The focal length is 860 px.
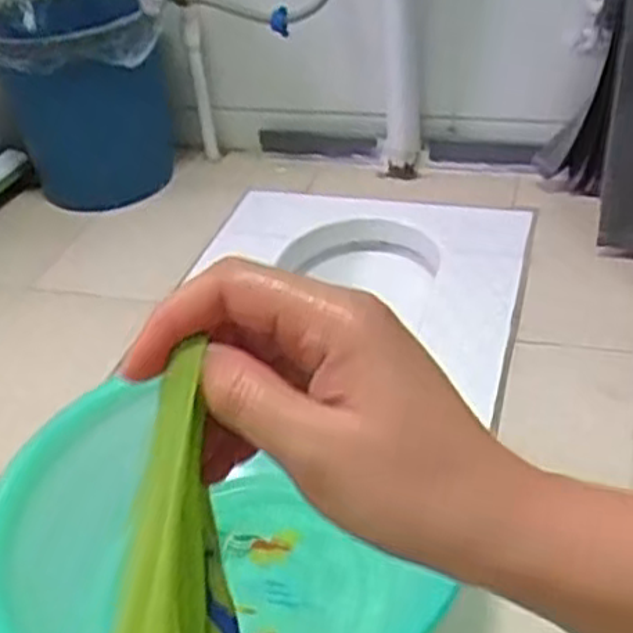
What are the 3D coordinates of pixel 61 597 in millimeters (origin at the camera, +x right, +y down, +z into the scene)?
(-162, 179, 561)

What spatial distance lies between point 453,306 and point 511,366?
269 mm

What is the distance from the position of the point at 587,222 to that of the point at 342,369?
3.238 feet

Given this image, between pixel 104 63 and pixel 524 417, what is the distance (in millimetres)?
707

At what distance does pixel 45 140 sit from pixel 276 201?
1.146 feet

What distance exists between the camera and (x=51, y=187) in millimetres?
1319

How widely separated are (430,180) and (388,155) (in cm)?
7.5

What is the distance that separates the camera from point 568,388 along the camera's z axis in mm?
894

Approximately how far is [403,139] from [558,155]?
23.5 centimetres

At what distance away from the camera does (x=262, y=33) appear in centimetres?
114.6

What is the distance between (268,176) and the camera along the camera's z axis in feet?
4.471

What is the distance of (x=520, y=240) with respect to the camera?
1120 millimetres

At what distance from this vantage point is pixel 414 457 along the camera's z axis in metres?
0.246

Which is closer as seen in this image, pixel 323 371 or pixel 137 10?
pixel 323 371

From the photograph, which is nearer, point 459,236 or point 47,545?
point 47,545

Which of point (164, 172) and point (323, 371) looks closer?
point (323, 371)

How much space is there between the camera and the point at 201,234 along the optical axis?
1380 millimetres

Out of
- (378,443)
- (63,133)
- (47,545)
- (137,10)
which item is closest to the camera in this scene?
(378,443)

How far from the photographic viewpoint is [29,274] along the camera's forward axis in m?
1.298

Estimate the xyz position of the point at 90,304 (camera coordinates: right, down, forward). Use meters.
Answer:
(-0.288, -0.016, 1.108)

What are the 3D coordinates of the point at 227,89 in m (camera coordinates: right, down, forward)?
(-0.135, -0.346, 1.303)

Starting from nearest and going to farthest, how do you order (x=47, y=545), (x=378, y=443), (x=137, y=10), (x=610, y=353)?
(x=378, y=443), (x=47, y=545), (x=610, y=353), (x=137, y=10)

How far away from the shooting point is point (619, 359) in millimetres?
924
